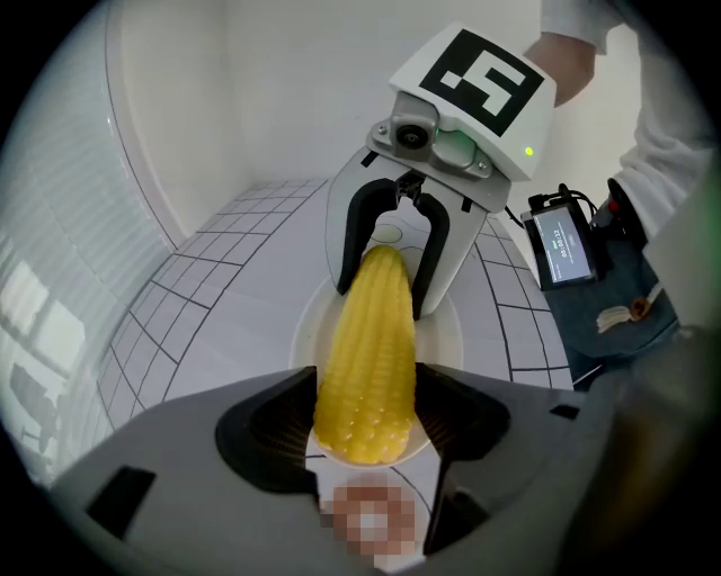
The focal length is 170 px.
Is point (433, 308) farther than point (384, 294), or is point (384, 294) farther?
point (433, 308)

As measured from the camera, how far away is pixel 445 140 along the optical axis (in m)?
0.075

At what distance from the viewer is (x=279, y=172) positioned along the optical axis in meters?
0.379

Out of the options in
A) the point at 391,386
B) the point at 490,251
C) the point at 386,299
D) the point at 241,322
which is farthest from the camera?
the point at 490,251

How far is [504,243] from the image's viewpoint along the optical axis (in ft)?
0.698

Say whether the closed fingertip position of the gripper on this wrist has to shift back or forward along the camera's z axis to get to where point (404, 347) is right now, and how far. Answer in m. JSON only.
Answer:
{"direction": "back", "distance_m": 0.027}

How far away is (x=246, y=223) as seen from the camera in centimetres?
25.7

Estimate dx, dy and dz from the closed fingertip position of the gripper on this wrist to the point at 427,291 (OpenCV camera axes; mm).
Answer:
(38, -49, 6)

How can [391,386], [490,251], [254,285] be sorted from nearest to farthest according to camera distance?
[391,386] → [254,285] → [490,251]

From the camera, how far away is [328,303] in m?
0.144

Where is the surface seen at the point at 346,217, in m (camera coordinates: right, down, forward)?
(-0.011, -0.047, 0.113)

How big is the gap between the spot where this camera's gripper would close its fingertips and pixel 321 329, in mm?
49

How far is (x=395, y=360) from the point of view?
76mm

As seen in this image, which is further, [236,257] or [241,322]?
[236,257]

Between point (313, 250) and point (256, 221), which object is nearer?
point (313, 250)

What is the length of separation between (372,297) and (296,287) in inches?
3.95

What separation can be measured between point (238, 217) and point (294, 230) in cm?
15.7

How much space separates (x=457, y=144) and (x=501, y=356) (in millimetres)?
161

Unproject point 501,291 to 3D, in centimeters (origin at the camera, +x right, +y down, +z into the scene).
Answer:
(15.3, 0.7, 15.6)

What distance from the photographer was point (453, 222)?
0.100 m

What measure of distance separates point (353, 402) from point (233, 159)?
0.547 m

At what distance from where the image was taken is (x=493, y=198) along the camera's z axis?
8.7 cm

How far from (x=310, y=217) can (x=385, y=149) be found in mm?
190

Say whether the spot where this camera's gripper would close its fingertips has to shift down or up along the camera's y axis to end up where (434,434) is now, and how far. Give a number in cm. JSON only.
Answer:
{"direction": "down", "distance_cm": 1.9}

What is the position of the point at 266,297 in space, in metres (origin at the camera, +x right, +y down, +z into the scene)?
(-0.098, 0.012, 0.159)

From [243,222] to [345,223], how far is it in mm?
261

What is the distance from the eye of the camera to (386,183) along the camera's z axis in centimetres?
10.5
